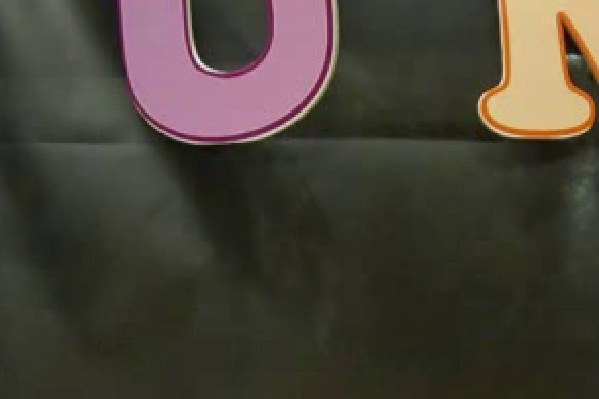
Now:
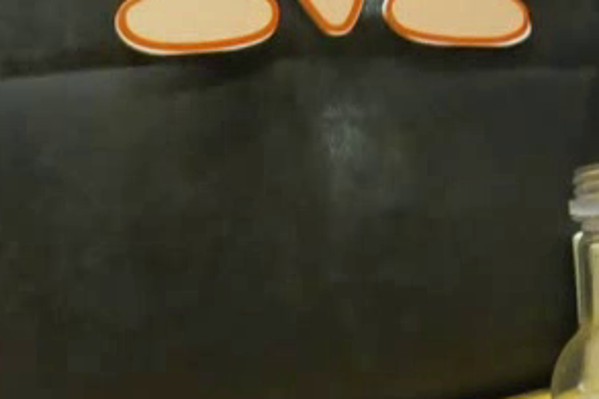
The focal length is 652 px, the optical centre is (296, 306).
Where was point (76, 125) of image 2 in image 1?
[439, 182]
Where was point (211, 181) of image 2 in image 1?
[537, 236]
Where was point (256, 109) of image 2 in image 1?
[572, 183]
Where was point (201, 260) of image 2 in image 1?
[522, 297]
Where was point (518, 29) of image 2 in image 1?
out of view
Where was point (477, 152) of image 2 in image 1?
out of view
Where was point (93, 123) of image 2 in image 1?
[451, 182]
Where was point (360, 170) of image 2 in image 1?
out of view
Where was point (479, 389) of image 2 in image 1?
out of view
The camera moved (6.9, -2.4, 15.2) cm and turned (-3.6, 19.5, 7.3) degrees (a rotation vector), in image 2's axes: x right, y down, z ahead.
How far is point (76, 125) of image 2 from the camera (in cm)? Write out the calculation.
In image 1: (439, 182)
Lens distortion: too large to triangulate
Depth by eye ≈ 43.6 cm
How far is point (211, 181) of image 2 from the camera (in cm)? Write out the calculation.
In image 1: (537, 236)
Lens distortion: too large to triangulate
Depth by eye ≈ 46.6 cm
